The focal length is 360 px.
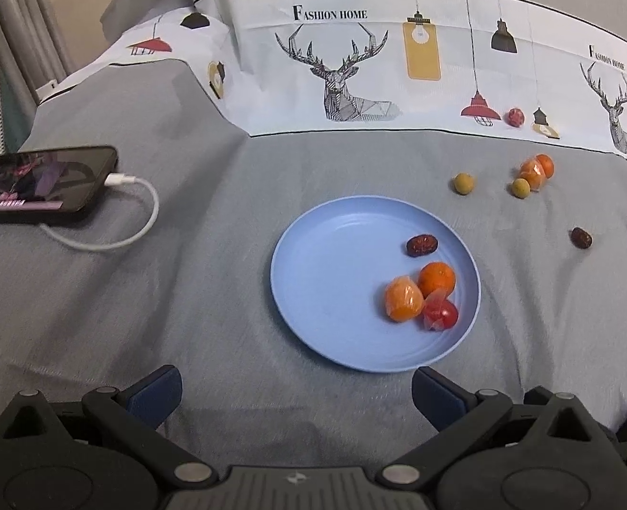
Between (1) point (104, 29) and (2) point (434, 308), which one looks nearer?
(2) point (434, 308)

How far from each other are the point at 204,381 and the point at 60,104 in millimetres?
353

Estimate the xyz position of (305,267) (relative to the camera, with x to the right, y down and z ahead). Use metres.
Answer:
(-0.007, 0.012, 0.346)

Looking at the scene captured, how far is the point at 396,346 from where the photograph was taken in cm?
29.6

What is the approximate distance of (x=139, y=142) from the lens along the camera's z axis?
28.1 centimetres

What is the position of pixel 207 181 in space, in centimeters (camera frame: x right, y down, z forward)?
(-11.8, -8.4, 38.0)

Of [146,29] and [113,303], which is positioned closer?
[113,303]

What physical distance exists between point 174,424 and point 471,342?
0.885 ft

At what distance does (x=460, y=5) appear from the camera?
484 millimetres

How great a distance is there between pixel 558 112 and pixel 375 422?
666mm

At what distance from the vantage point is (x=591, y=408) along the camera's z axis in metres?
0.234

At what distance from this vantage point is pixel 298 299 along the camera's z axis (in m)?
0.322

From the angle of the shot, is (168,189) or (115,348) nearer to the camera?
(115,348)

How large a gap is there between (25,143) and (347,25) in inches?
20.46

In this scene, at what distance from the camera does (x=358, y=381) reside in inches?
10.86

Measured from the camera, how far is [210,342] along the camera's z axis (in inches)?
11.57

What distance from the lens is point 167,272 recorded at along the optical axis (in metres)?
0.293

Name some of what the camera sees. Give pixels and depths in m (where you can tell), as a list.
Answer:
- phone (33,187): 0.200 m
- bare orange (438,279): 0.314 m
- white cable (156,204)
- small yellowish fruit (521,188): 0.416 m
- grey sheet (95,299): 0.197 m
- small red wrapped fruit (515,118): 0.521 m
